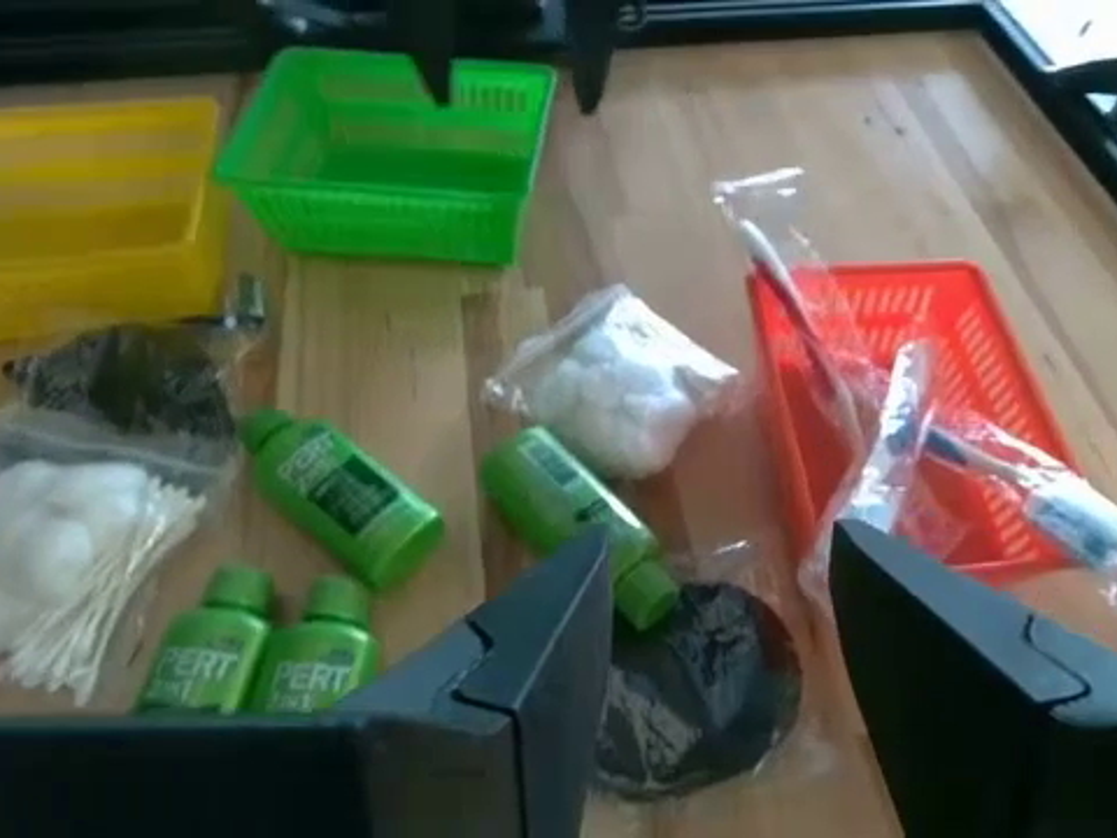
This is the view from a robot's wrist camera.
Input: Which side of centre, right or left, is the only one the green bottle near <324, 480> is absent from?
Output: Right.
Input: To slide the orange tray near <985, 380> away from the centre of the photo, which side of it should I push, left or right?
Output: Left.
